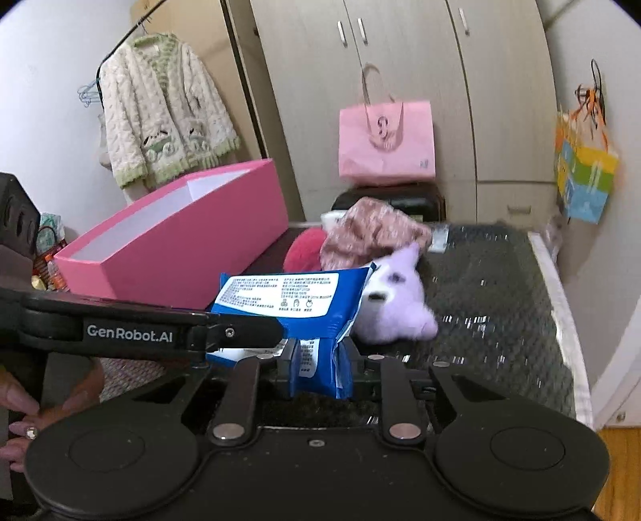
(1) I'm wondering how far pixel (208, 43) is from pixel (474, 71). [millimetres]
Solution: 1141 mm
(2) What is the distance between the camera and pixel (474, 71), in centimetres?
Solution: 71.3 cm
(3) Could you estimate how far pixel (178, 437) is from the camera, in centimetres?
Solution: 5.1 cm
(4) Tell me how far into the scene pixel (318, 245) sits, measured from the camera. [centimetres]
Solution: 29.5 cm
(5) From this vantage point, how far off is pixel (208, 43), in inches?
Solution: 39.3 in
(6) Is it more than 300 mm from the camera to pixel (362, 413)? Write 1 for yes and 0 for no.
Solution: 0
